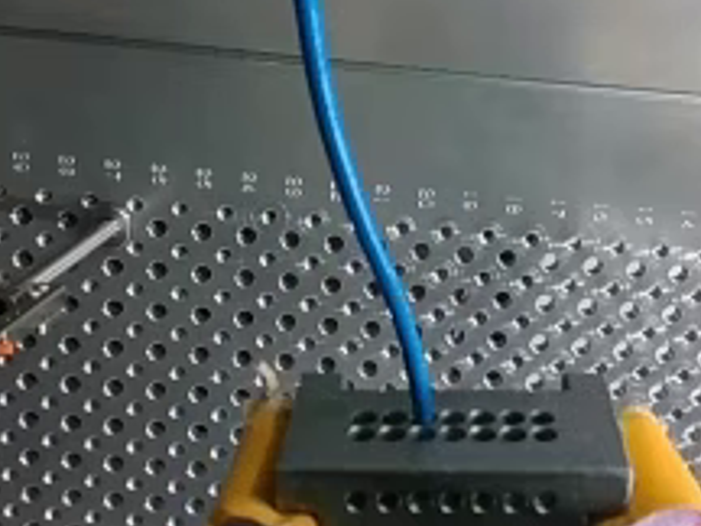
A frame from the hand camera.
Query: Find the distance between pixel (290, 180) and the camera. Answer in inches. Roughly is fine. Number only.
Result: 17
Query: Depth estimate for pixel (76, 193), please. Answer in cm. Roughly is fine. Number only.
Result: 45
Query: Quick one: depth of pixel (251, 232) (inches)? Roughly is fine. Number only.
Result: 18
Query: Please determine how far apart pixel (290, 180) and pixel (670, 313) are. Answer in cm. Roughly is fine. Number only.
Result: 19
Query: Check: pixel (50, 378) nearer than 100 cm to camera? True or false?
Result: True.
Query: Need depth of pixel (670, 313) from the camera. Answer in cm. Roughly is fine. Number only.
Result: 45
